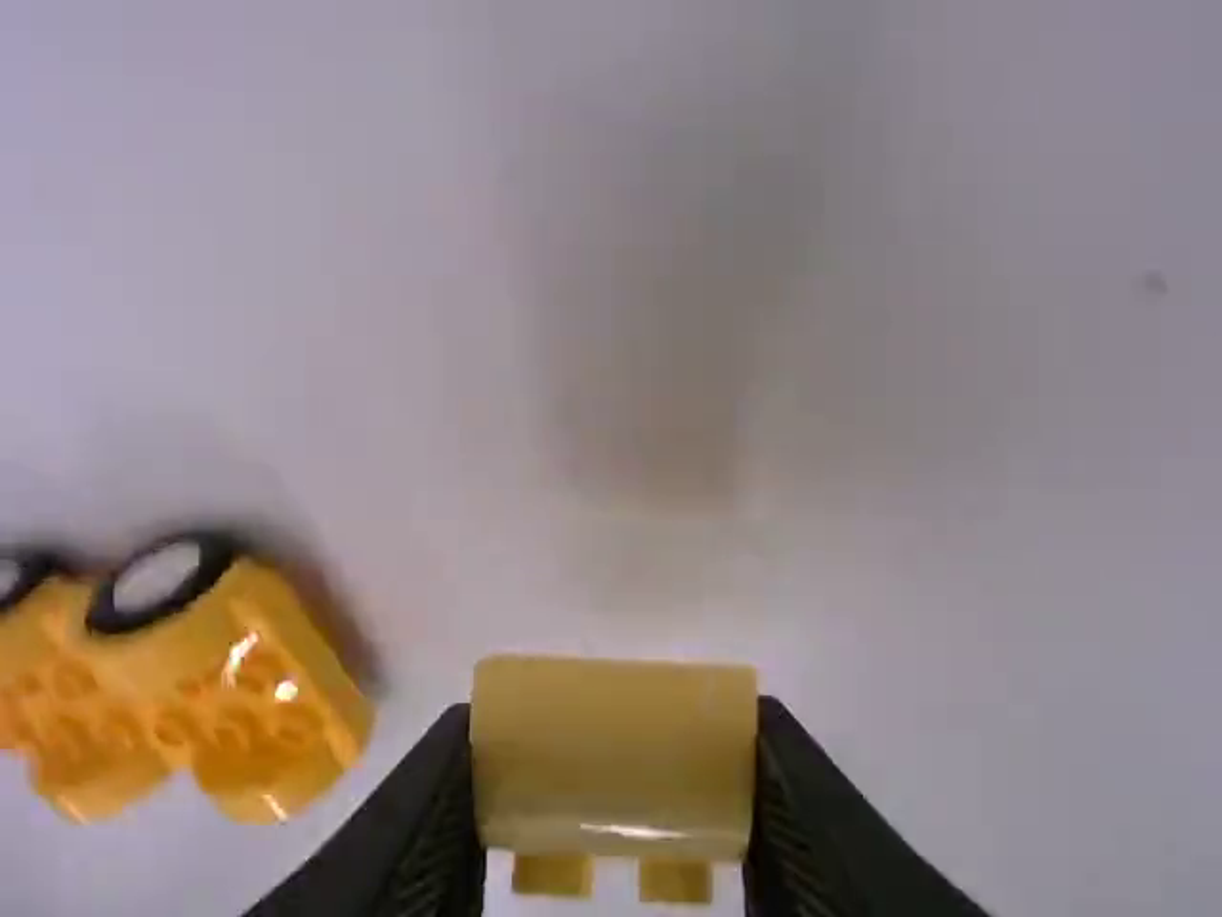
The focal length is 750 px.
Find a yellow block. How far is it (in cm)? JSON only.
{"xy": [615, 751], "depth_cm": 7.9}
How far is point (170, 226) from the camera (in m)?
0.12
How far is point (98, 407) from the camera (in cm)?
14.0
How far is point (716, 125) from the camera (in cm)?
9.5
